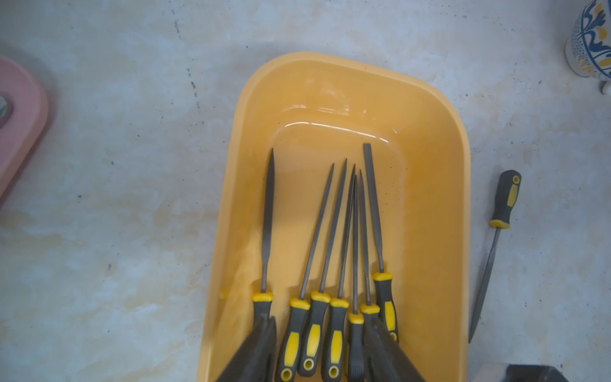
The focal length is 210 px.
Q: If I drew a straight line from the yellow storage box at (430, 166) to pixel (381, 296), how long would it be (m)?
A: It's about 0.112 m.
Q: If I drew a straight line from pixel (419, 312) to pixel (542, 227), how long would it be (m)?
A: It's about 0.195 m.
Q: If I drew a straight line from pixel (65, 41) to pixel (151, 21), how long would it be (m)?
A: It's about 0.065 m.
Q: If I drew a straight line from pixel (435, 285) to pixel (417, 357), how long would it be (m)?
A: It's about 0.057 m.
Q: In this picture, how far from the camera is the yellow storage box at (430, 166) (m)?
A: Estimated at 0.180 m.
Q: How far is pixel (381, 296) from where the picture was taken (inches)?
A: Pixel (381, 296) sits about 7.3 in away.
